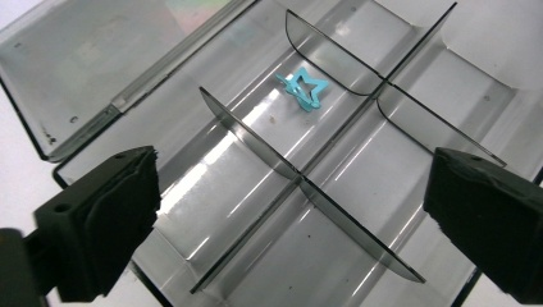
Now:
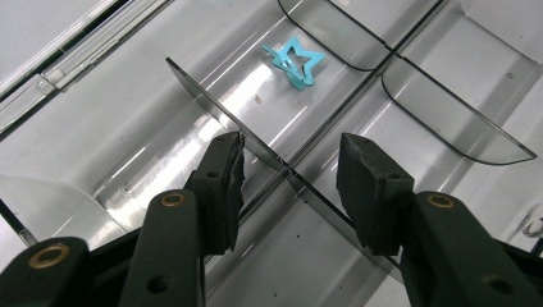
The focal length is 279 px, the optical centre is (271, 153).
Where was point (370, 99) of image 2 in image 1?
[368, 118]
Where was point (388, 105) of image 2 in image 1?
[383, 124]
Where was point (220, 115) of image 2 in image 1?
[240, 133]
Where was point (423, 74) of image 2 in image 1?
[411, 99]
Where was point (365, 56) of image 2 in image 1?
[362, 84]
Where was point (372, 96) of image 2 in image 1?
[369, 116]
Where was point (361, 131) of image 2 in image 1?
[361, 146]
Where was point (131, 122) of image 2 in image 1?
[165, 139]
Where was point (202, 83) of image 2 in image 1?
[227, 107]
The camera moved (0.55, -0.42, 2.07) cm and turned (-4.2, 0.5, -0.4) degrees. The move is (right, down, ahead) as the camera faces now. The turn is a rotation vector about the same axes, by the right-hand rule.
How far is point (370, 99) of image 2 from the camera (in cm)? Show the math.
Same point in image 1: (368, 118)
Lens distortion: small
Corrected for the turn = (368, 118) rotated by (4.2, -0.5, 0.4) degrees = (367, 98)
Parallax in x = 367 - 370 = -3 px, too small to triangulate
Depth: about 12.4 cm
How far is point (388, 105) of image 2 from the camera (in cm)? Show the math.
Same point in image 1: (383, 124)
Lens distortion: small
Corrected for the turn = (383, 124) rotated by (4.2, -0.5, 0.4) degrees = (382, 104)
Parallax in x = 382 - 388 = -6 px, too small to triangulate
Depth: about 12.3 cm
